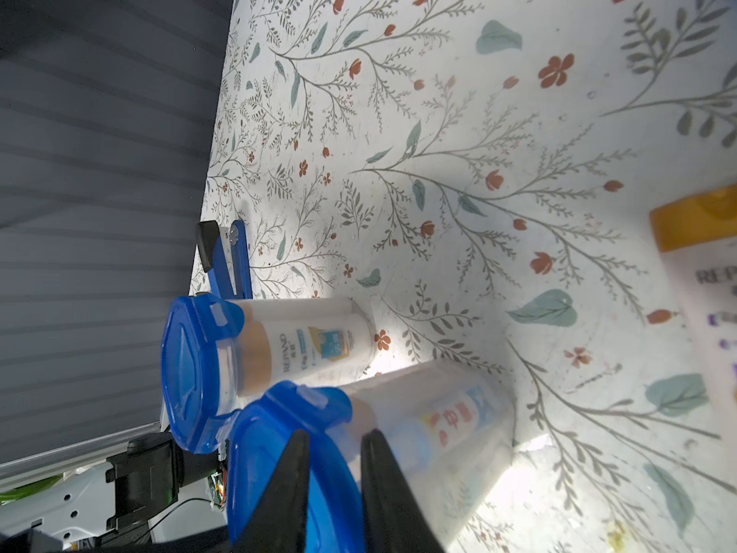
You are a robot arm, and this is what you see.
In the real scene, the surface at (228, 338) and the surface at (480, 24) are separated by 248 mm, point to point.
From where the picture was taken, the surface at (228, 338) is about 167 mm away.
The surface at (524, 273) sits 197 mm from the camera.
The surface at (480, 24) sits 213 mm from the camera.
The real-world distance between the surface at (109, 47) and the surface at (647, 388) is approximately 691 mm.
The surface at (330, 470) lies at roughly 91 mm from the camera.
